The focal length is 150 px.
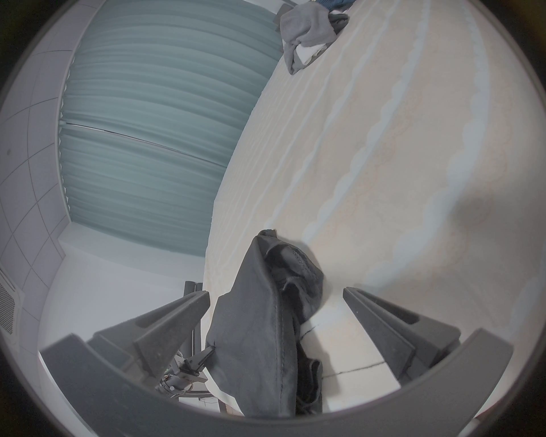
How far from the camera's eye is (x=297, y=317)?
0.119 metres

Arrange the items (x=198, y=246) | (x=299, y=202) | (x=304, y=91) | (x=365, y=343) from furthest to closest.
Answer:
(x=198, y=246) → (x=304, y=91) → (x=299, y=202) → (x=365, y=343)

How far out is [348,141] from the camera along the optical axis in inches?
4.99

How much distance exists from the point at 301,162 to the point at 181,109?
1.538m

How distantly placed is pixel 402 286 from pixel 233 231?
0.405 m

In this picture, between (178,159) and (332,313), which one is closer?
(332,313)

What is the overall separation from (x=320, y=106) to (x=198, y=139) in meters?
1.466

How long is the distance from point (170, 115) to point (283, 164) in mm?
1528

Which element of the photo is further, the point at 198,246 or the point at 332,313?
the point at 198,246

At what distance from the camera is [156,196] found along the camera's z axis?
146.6cm

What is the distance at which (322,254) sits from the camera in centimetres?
12.6

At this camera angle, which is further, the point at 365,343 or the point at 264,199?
the point at 264,199

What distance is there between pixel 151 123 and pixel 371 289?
1819mm

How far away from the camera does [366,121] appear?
0.109 meters

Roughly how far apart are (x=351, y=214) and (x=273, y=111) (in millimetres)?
448

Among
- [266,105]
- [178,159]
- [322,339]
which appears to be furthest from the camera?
[178,159]

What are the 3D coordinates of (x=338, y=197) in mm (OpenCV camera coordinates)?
(59, -19, 126)

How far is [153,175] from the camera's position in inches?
51.91

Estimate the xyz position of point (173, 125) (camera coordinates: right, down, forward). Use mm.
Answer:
(-955, -890, 1095)

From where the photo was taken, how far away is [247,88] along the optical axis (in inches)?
41.89

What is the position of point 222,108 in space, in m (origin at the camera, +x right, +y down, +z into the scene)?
(-0.469, -1.022, 1.128)

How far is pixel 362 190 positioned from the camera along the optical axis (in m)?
0.105

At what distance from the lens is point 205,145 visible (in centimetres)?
129.5
